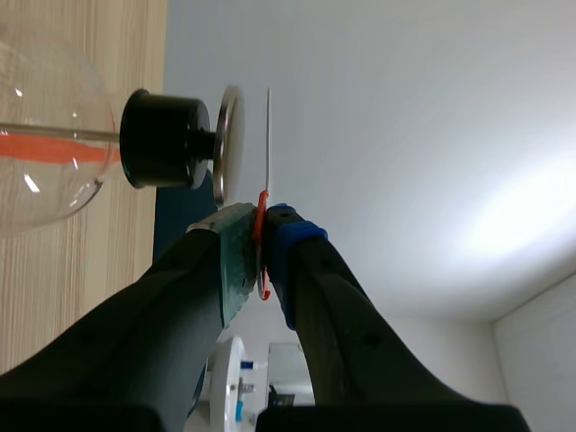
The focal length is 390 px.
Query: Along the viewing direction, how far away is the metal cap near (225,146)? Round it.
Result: ~0.15 metres
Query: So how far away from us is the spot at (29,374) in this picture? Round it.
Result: ~0.06 metres
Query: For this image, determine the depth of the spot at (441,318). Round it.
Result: ~2.83 metres
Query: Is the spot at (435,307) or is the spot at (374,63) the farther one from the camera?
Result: the spot at (435,307)
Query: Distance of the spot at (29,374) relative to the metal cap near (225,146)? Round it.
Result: ~0.10 metres
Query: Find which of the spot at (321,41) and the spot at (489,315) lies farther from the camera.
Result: the spot at (489,315)
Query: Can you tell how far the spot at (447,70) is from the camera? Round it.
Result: ~1.15 metres
